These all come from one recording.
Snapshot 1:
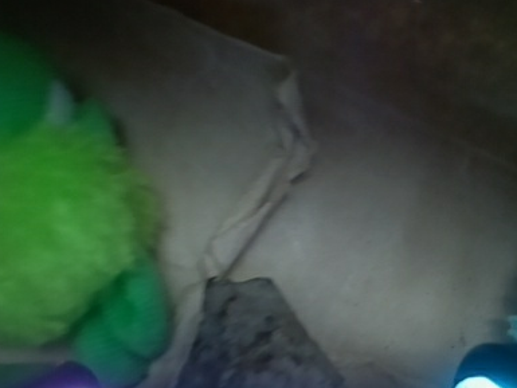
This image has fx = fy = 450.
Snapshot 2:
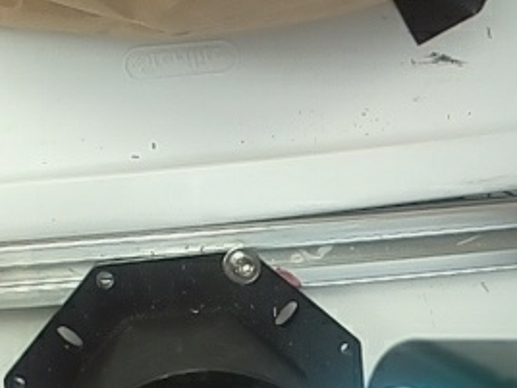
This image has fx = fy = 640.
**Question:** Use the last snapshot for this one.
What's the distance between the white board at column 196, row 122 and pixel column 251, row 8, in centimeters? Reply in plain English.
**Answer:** Around 11.3 cm.

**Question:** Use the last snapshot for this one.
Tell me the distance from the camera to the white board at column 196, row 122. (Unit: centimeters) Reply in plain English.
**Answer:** About 29.2 cm.

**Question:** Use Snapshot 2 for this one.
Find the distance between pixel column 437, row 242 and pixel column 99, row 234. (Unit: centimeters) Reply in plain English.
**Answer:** I get 15.8 cm.

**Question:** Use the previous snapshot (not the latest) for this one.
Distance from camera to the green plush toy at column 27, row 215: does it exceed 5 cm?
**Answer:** Yes.

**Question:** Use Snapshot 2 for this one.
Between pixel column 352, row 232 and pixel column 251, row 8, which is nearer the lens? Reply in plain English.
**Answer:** The closer one is pixel column 251, row 8.

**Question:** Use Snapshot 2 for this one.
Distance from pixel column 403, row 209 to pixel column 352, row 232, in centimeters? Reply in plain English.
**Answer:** 2.8 cm or so.

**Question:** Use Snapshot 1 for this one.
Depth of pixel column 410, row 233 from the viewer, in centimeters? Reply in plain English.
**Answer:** Pixel column 410, row 233 sits about 11.4 cm away.

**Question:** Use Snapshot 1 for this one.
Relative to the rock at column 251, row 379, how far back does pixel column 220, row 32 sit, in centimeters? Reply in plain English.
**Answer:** Around 4.4 cm deeper.

